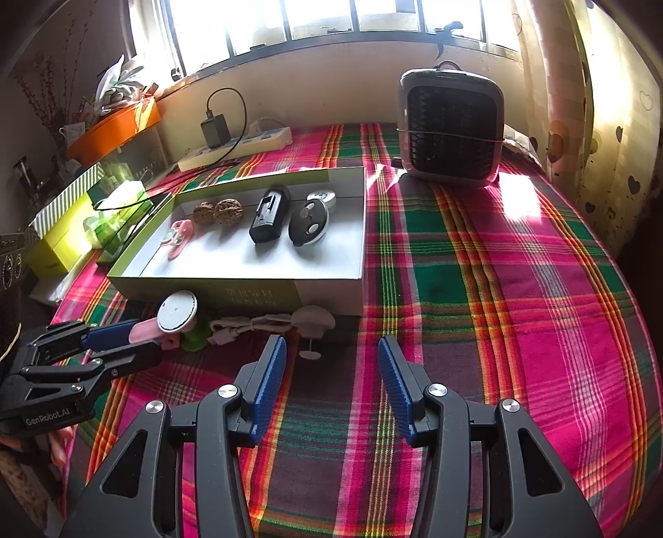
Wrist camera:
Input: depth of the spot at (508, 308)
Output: 144 mm
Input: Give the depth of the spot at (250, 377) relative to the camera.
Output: 86 mm
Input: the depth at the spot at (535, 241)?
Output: 180 mm
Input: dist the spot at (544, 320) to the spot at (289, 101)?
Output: 574 mm
